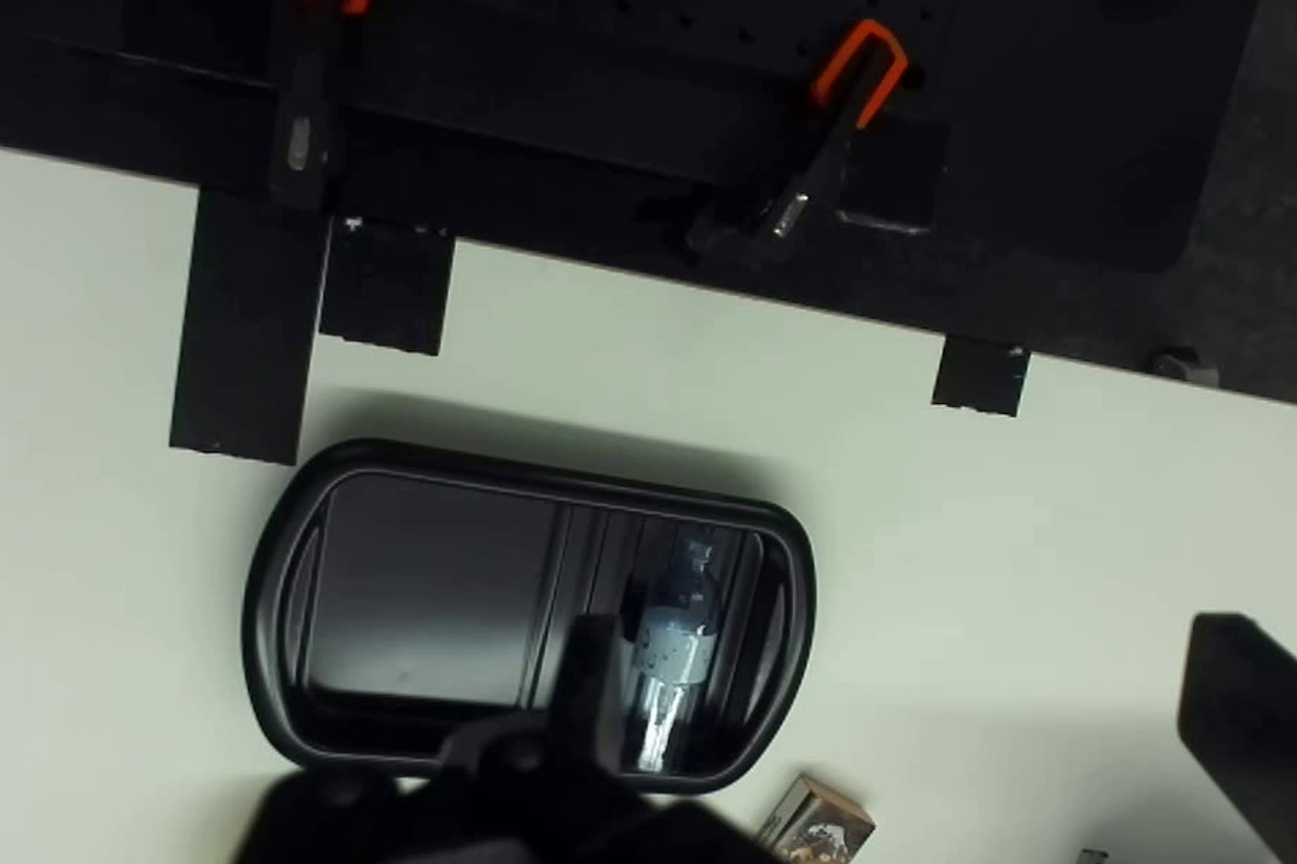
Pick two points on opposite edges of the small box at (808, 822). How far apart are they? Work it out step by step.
Physical span ~ 4.6 cm
Endpoints: (779, 802), (853, 855)
Apparent span = sqrt((853 - 779)**2 + (855 - 802)**2) = 91 px
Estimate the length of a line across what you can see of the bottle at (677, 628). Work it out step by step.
Physical span ~ 12.0 cm
Endpoints: (649, 772), (698, 528)
Apparent span = sqrt((698 - 649)**2 + (772 - 528)**2) = 249 px
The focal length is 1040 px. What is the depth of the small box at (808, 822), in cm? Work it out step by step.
Distance = focal length * physical span / apparent span = 1040 * 4.6 / 91 = 52.6 cm
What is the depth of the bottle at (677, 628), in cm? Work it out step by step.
Distance = focal length * physical span / apparent span = 1040 * 12.0 / 249 = 50.1 cm
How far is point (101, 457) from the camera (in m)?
0.426
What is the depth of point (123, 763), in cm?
46.6
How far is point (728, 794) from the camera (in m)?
0.555
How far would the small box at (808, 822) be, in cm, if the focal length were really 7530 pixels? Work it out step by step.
Distance = focal length * physical span / apparent span = 7530 * 4.6 / 91 = 380.6 cm
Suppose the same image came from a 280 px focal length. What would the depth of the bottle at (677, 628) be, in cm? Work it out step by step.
Distance = focal length * physical span / apparent span = 280 * 12.0 / 249 = 13.5 cm
